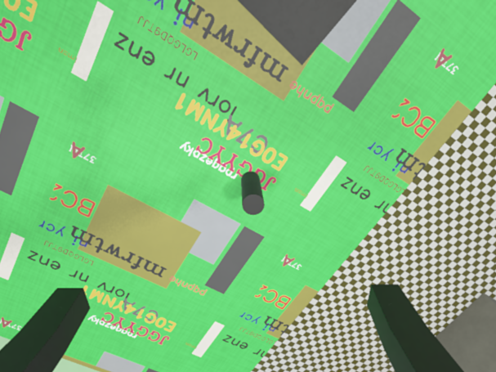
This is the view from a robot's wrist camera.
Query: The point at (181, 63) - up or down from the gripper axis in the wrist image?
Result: up
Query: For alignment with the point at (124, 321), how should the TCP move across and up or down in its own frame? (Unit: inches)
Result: left by 6.9 in / down by 11.3 in
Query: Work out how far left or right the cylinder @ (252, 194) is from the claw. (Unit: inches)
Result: right by 0.3 in
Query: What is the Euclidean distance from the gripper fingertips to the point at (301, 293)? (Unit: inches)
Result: 14.8 in
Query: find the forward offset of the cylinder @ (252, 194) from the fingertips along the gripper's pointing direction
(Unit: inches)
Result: 8.3 in
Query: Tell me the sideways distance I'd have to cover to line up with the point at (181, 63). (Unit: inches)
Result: left by 2.5 in
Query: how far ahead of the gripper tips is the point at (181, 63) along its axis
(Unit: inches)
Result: 11.4 in
